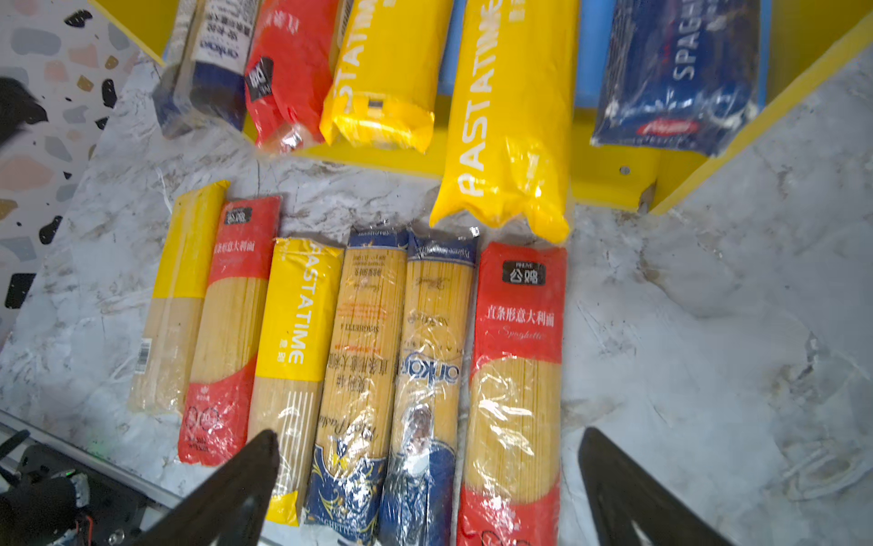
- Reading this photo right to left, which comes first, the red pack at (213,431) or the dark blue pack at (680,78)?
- The dark blue pack.
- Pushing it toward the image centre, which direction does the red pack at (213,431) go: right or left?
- Right.
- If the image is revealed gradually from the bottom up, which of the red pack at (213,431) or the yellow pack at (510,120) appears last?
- The yellow pack.
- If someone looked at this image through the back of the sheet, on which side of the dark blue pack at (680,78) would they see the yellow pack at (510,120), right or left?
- Right.
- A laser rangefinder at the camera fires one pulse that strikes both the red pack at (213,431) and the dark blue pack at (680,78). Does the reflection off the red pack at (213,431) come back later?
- Yes.
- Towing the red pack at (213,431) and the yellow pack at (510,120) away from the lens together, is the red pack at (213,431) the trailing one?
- No.
